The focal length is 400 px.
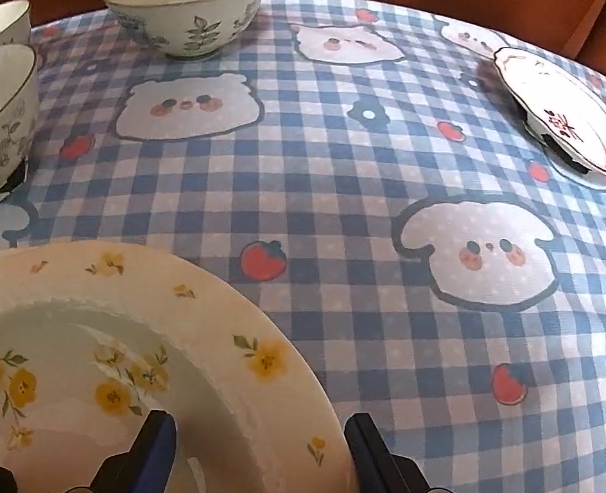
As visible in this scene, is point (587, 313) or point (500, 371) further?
point (587, 313)

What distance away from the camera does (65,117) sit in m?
0.25

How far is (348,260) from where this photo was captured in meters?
0.20

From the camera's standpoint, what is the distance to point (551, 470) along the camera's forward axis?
155 millimetres

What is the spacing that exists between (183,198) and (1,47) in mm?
176

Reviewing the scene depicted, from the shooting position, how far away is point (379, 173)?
0.789ft

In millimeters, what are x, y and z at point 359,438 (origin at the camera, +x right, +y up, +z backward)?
(16, -48, -92)

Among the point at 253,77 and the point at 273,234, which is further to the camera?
the point at 253,77

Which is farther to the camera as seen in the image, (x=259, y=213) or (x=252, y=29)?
(x=252, y=29)

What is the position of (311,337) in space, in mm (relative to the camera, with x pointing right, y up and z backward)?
(4, -42, -178)

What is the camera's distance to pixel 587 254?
9.34 inches

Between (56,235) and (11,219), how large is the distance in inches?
1.62

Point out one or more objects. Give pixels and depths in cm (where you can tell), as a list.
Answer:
- checked tablecloth (390, 299): 19.4 cm
- small plate (576, 119)

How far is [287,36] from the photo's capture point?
327mm

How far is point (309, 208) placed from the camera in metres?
0.22

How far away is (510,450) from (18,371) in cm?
22.5

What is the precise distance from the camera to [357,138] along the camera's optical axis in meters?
0.26

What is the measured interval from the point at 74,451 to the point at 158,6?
0.25m
